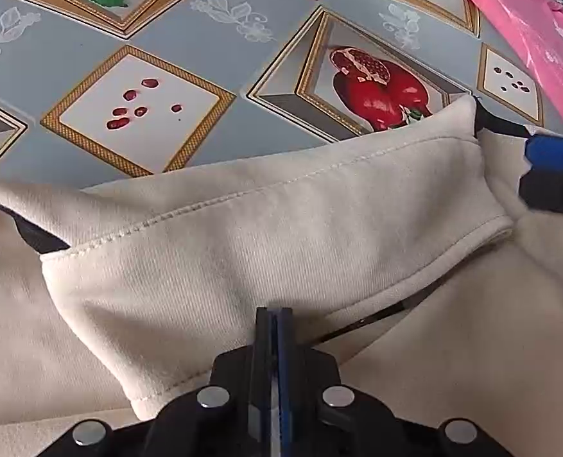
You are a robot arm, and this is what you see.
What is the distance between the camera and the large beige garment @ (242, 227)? It's roughly 0.118 metres from the lens.
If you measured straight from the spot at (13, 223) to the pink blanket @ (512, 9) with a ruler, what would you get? Around 0.533 metres, point to point.
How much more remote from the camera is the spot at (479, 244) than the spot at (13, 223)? The gap is 0.051 metres.
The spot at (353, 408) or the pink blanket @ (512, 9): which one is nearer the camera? The spot at (353, 408) is nearer the lens.
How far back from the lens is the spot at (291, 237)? I'd say 0.122 metres.
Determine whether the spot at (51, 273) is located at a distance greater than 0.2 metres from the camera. Nope
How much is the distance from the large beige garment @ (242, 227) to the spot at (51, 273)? The distance is about 0.058 metres.
